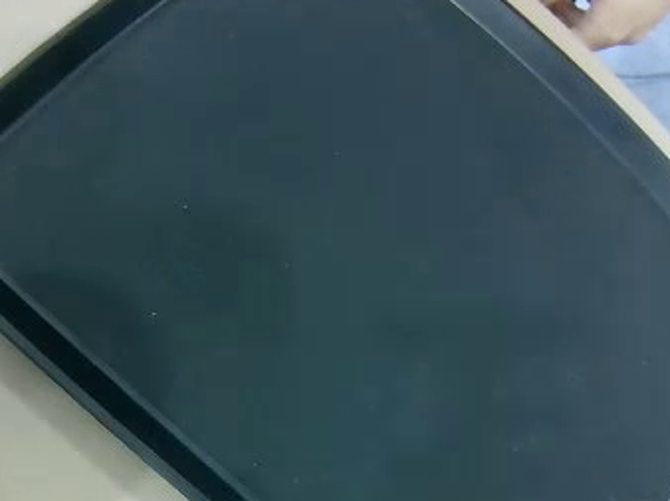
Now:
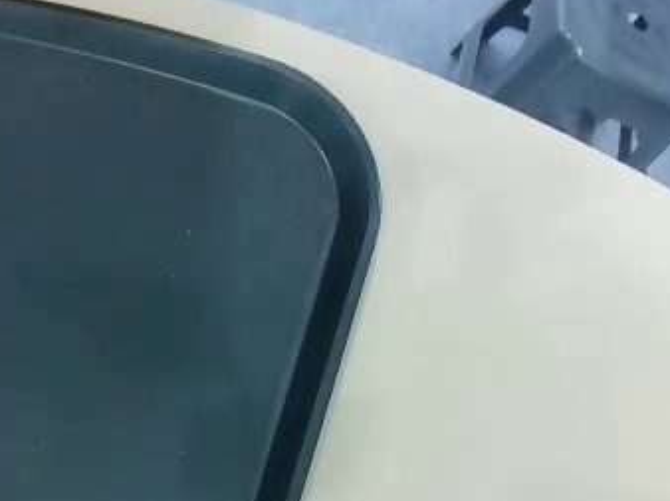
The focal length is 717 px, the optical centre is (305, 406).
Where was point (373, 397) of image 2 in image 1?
out of view
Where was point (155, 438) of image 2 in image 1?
[597, 481]
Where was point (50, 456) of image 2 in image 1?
[522, 461]
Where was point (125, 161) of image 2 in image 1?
[630, 259]
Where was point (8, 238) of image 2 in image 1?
[540, 270]
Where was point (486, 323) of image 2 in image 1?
out of view
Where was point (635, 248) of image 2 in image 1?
out of view
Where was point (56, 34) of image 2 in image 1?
[603, 128]
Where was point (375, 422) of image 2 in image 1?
out of view
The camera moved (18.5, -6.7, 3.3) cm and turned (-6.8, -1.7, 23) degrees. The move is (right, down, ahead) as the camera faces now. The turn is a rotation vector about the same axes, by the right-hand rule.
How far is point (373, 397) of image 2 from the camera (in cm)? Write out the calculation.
In image 1: out of view, so can't triangulate
Estimated depth ≈ 27.4 cm
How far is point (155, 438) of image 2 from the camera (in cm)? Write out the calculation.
In image 1: (597, 481)
Lens distortion: too large to triangulate
Estimated depth ≈ 25.5 cm
